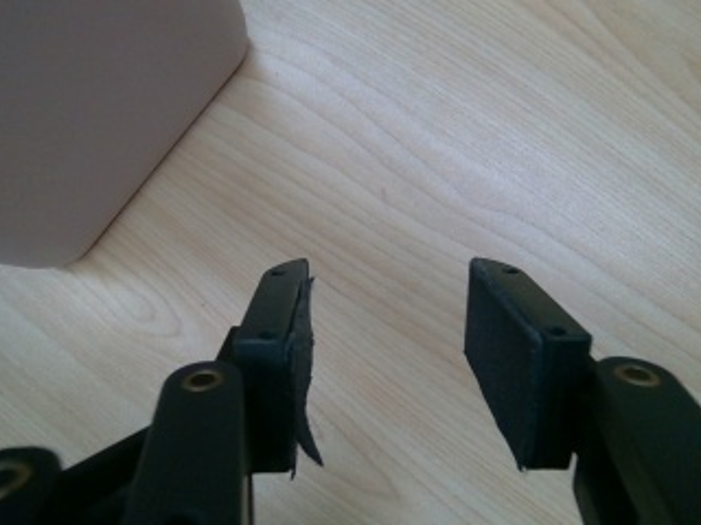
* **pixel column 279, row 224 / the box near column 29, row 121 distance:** 4.0 inches.
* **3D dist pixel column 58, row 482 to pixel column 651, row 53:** 10.6 inches.
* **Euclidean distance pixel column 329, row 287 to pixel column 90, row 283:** 4.2 inches.
